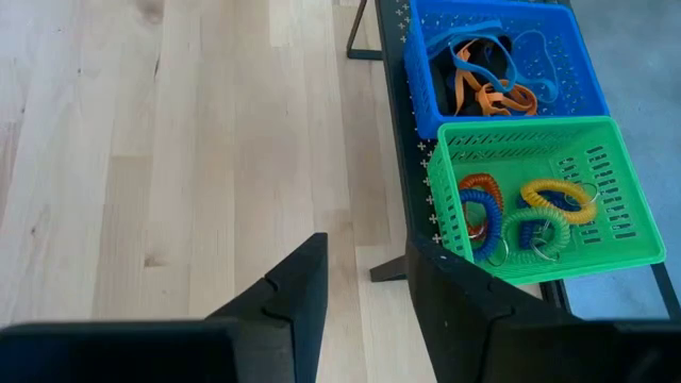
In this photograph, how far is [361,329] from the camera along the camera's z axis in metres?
0.39

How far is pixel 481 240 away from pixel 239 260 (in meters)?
0.26

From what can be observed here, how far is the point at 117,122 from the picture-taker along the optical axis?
0.41 metres

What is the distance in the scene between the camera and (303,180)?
433 millimetres

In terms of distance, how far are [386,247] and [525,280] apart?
202 mm

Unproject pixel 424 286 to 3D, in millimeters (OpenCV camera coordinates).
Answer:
(22, 26, 91)

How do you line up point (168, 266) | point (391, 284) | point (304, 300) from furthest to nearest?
point (391, 284), point (168, 266), point (304, 300)

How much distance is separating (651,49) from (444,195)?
244.6cm

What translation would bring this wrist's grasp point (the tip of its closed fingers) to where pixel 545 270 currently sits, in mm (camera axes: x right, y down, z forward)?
(134, 39, 133)

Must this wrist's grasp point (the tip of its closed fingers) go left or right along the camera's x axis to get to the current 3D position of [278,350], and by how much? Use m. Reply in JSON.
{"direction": "left", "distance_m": 0.019}

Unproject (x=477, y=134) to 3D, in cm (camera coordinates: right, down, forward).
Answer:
(10.2, -4.1, 25.6)

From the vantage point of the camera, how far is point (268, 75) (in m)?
0.47

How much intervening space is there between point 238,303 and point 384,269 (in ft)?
1.01

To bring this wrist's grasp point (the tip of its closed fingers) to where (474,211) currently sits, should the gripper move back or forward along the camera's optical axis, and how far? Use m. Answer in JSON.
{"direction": "forward", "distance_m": 0.170}

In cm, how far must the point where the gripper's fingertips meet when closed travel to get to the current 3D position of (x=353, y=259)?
31.3

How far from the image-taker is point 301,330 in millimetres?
63

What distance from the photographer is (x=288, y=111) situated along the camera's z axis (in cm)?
45.8

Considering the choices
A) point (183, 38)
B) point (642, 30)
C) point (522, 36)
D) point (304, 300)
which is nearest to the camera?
point (304, 300)

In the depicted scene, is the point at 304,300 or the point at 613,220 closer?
the point at 304,300

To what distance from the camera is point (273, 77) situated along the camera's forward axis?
1.538ft

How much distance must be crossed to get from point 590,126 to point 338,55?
33.3cm

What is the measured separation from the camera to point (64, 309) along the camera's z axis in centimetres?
34.7

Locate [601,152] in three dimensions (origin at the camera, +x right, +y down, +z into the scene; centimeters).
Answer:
(21.1, -2.9, 27.5)

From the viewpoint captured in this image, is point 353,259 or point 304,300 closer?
point 304,300

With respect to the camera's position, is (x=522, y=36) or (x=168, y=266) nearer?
(x=522, y=36)

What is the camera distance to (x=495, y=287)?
0.07 metres

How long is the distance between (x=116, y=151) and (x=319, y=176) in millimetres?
240
